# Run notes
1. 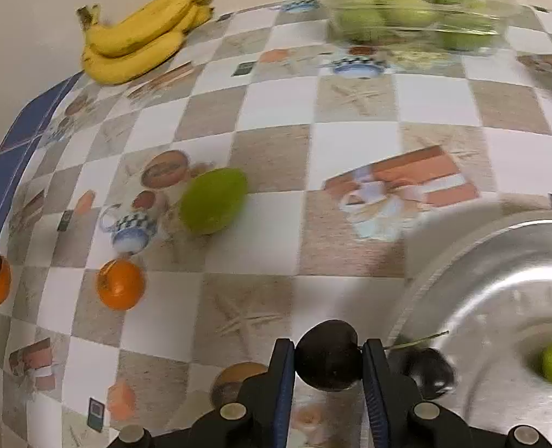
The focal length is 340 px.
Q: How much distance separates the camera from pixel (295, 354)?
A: 11.7 centimeters
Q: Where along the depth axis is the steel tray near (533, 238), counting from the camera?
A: 14.5 centimeters
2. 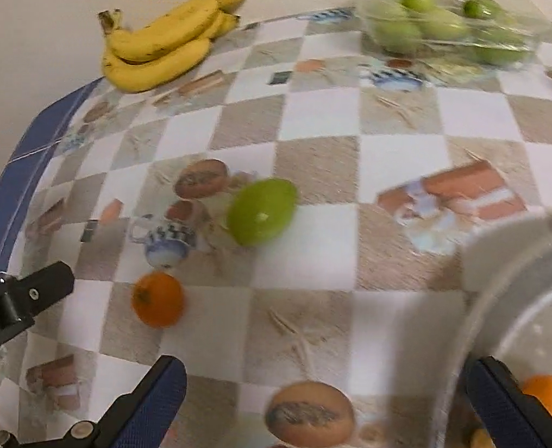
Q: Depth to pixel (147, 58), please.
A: 37.8 centimeters
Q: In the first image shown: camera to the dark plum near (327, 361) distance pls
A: 11.1 centimeters
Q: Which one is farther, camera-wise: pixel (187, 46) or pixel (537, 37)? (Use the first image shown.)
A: pixel (187, 46)
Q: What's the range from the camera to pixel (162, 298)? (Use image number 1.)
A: 22.7 centimeters
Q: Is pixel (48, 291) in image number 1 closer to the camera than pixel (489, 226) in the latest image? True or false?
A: false
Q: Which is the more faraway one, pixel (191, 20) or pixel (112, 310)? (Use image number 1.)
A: pixel (191, 20)
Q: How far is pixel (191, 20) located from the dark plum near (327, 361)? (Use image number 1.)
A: 45.2 centimeters
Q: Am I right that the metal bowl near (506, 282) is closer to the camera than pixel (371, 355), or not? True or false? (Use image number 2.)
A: true
